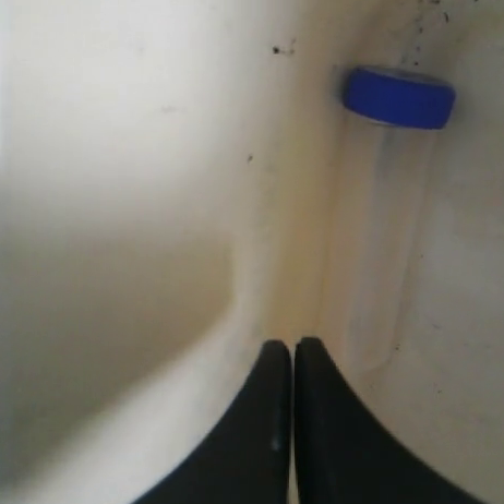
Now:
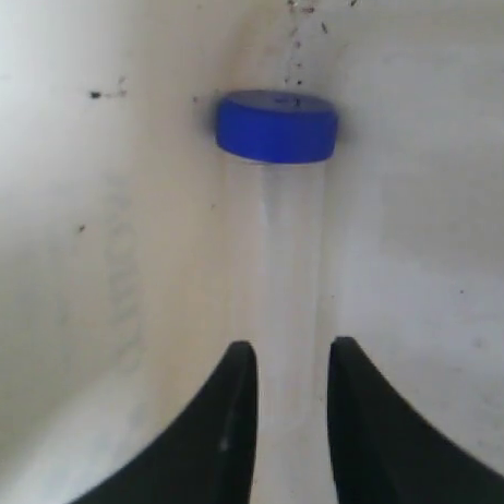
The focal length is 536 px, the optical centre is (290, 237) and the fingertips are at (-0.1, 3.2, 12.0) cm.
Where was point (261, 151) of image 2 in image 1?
[388, 113]
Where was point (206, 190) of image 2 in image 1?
[329, 147]
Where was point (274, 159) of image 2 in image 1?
[398, 122]
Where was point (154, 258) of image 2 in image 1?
[286, 197]
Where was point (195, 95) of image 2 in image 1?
[335, 63]
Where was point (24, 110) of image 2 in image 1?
[233, 54]
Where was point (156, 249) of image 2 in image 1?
[288, 190]
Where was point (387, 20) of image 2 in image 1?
out of view
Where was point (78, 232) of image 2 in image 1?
[247, 161]
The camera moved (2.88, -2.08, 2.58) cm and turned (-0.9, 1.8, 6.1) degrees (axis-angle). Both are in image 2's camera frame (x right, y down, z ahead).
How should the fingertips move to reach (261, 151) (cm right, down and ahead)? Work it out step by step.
Same point in image 1: (388, 113)
Lens distortion: small
Without the rotation = (388, 113) rotated by (0.9, -1.8, -6.1) degrees = (357, 96)
Parallax in x = 357 - 261 = 96 px
Pixels from centre = 357 - 290 = 67 px
Depth = (focal length * move right - pixels from centre * move ahead) / parallax = (536 * 2.88 - 67 * 2.58) / 96 = (1543.68 - 172.86) / 96 = 1370.82 / 96 = 14.3 cm
Right of the camera = (x - centre x) * depth / focal length = (261 - 290) * 14.3 / 536 = -0.8 cm
Down from the camera = (y - centre y) * depth / focal length = (151 - 237) * 14.3 / 536 = -2.3 cm
From the fingertips = (right, down, depth) - fingertips = (-0.8, -2.3, 14.3) - (-0.1, 3.2, 12.0) = (-0.7, -5.5, 2.3) cm
Would closing now pinch that exact spot? no
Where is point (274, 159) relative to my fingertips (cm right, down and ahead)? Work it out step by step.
Same point in image 1: (398, 122)
Lens distortion: small
Without the rotation = (398, 122) rotated by (0.9, -1.8, -6.1) degrees = (368, 104)
Parallax in x = 368 - 274 = 94 px
Pixels from centre = 368 - 290 = 78 px
Depth = (focal length * move right - pixels from centre * move ahead) / parallax = (536 * 2.88 - 78 * 2.58) / 94 = (1543.68 - 201.24) / 94 = 1342.44 / 94 = 14.3 cm
Right of the camera = (x - centre x) * depth / focal length = (274 - 290) * 14.3 / 536 = -0.4 cm
Down from the camera = (y - centre y) * depth / focal length = (159 - 237) * 14.3 / 536 = -2.1 cm
From the fingertips = (right, down, depth) - fingertips = (-0.4, -2.1, 14.3) - (-0.1, 3.2, 12.0) = (-0.3, -5.3, 2.3) cm
Would closing now pinch that exact spot? no
